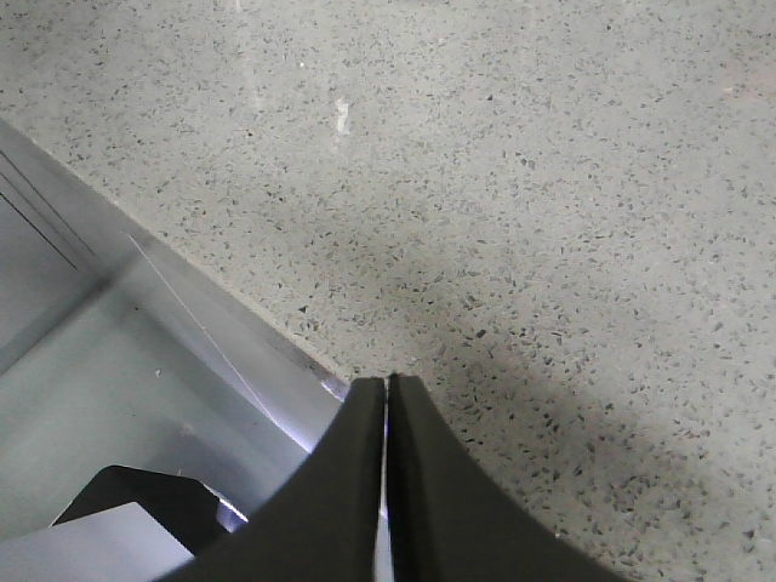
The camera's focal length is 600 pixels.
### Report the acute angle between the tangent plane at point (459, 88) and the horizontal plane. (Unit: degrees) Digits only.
0

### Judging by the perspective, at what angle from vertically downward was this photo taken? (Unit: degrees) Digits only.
28

